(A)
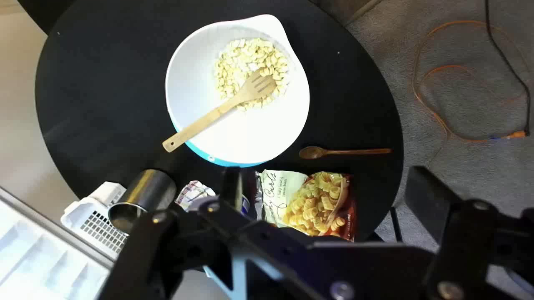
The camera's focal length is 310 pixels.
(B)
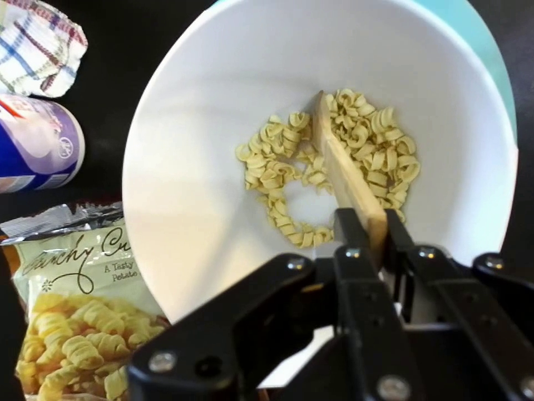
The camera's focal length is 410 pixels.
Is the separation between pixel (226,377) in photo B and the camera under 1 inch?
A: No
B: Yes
A
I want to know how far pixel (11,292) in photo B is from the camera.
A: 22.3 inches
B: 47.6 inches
A
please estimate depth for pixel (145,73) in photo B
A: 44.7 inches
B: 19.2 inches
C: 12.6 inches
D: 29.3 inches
B
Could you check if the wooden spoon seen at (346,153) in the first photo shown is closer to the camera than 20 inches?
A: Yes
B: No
B
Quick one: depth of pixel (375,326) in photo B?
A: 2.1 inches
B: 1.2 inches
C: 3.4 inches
C
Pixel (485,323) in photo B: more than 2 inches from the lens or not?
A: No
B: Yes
B
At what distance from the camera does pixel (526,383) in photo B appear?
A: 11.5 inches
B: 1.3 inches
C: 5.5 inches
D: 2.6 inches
D
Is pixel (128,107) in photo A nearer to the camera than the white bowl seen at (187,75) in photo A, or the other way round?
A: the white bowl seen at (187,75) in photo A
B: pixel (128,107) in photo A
A
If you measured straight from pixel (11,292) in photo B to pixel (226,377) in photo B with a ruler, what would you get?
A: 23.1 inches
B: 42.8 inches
A
